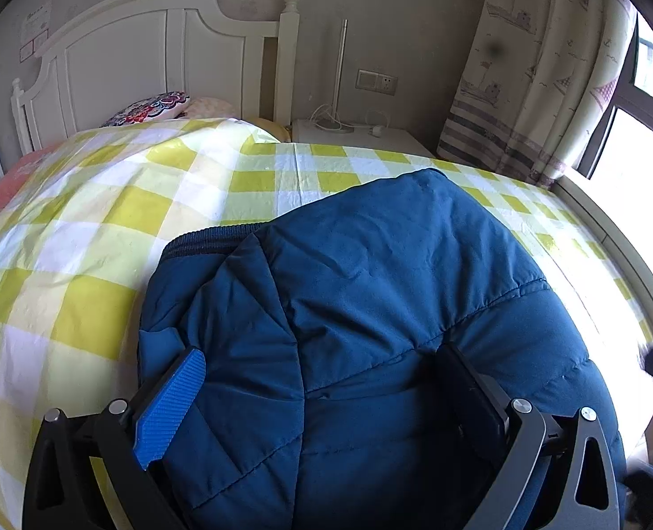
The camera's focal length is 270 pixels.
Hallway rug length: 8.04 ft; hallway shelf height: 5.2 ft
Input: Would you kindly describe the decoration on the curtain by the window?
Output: The pale curtain has small drawn motifs, including sailboats and palm trees, with darker stripes lower down.
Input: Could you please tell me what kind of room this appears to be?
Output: It appears to be a bedroom.
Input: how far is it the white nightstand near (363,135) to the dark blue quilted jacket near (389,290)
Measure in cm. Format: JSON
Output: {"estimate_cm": 97.1}
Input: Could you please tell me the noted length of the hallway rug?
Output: 8.04 ft
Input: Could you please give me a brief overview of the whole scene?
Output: A dark blue padded garment lies on a bed with a yellow and white checked cover, with the dark jaws of a gripper in front of it. Behind it are a white headboard, a pale bedside table with a slim upright lamp-like object, and a grey wall. A curtained window lets in bright light on the right.
